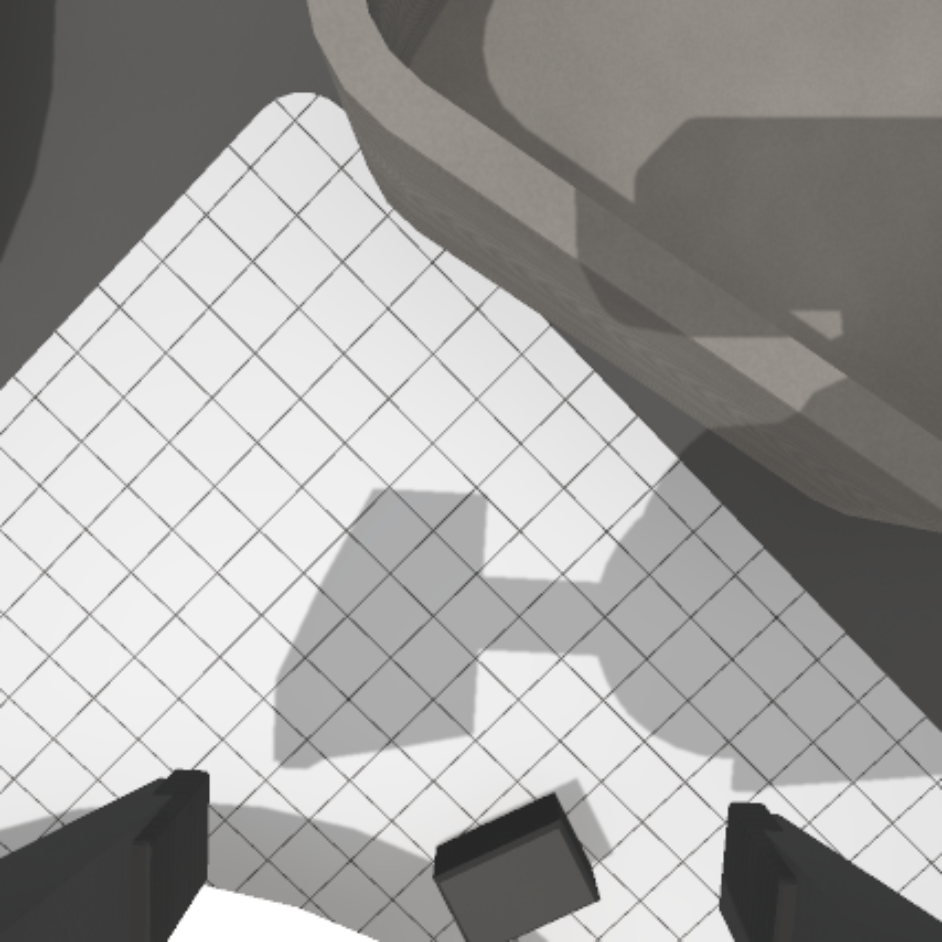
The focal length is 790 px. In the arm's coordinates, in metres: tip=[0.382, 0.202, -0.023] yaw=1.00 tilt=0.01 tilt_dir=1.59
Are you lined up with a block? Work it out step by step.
Block: pixel (515, 874)
Going straight down, the gripper lands at: (468, 763)
Offset right in the picture ≈ 0.011 m
Offset up in the picture ≈ -0.017 m
Picture right, in the arm's axes = (cos(yaw), sin(yaw)) = (cos(1.00), sin(1.00)) = (0.540, 0.841)
Picture up, in the arm's axes = (-sin(yaw), cos(yaw)) = (-0.841, 0.540)
Move = offset right × picture right + offset up × picture up = 0.011 × (0.540, 0.841) + (-0.017) × (-0.841, 0.540) = (0.020, 0.000) m
Goal = tip + move = (0.382, 0.202) + (0.020, 0.000) = (0.402, 0.202) m
Distance to move = √(0.020² + 0.000²) = 0.02000 m
Lined up (within 0.02 m)? 0.02000 ≥ 0.02, so no
